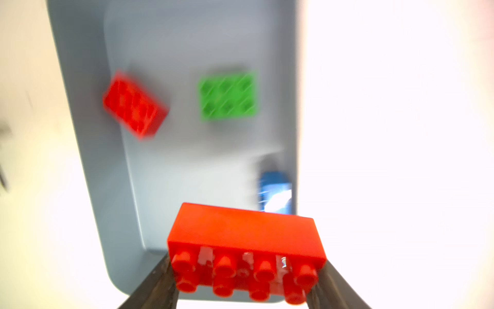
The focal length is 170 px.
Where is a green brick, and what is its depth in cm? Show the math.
Position in the image: (227, 92)
Endpoints: (200, 99), (255, 93)
Span in the image = √((255 - 200)² + (99 - 93)²) = 55 px
Real span ≈ 4.8 cm
Distance = focal length × real span / span in the image = 170 × 4.8 / 55 = 14.8 cm
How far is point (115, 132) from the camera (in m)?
0.17
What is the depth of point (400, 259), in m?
0.19
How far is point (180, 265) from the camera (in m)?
0.06
